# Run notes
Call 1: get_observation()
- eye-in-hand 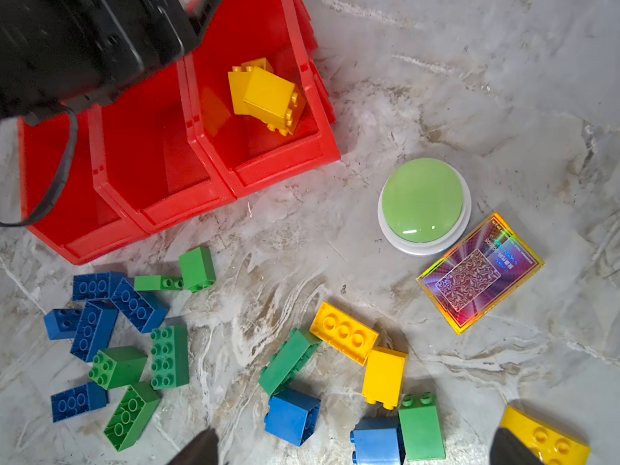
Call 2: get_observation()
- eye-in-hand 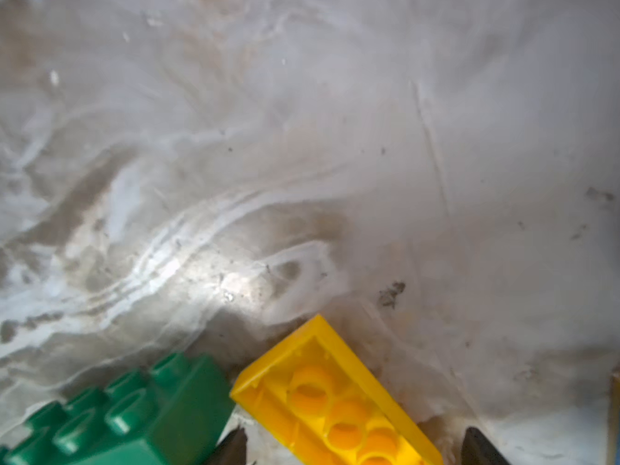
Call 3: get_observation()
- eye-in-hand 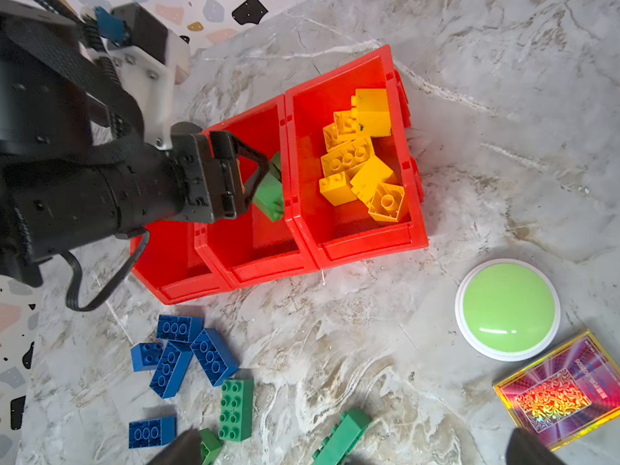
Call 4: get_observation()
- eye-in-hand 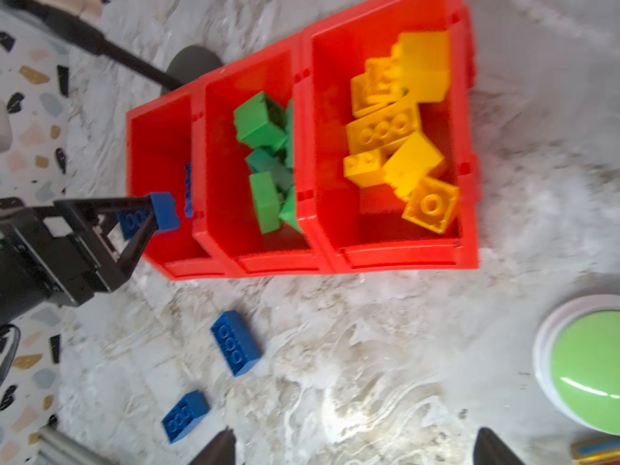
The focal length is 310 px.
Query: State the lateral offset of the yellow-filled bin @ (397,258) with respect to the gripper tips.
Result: 1.4 in to the right
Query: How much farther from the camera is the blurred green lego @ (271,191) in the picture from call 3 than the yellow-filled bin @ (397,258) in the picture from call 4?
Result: 5.0 in
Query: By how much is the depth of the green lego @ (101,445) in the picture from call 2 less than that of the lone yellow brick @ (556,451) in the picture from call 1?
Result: 6.3 in
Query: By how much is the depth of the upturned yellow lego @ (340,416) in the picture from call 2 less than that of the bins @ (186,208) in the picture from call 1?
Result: 9.8 in
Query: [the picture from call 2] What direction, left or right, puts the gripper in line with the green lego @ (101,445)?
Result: left
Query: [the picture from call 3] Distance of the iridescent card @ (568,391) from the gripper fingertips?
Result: 9.2 in
